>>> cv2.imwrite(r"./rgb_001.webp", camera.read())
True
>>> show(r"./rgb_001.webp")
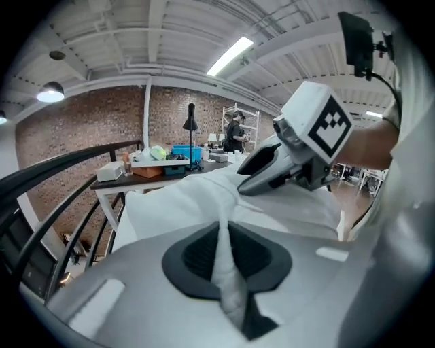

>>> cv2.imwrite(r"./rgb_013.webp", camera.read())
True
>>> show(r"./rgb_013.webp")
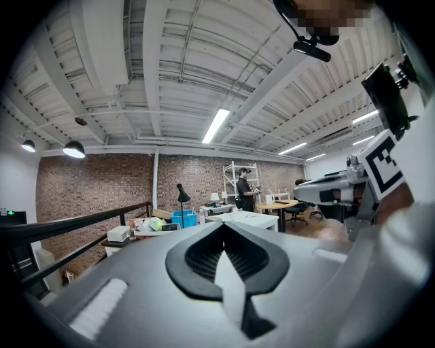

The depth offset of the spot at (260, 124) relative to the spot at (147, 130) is 0.44 metres.
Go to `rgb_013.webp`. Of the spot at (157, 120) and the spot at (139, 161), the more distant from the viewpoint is the spot at (139, 161).
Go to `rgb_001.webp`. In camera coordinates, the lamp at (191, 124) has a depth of 0.77 metres.
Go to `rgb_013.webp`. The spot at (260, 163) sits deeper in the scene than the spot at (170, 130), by 1.66 metres.
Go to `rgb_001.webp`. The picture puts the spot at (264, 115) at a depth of 3.83 metres.
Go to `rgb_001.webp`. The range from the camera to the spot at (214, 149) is 2.29 metres.
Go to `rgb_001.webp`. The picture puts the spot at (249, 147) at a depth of 3.86 metres.
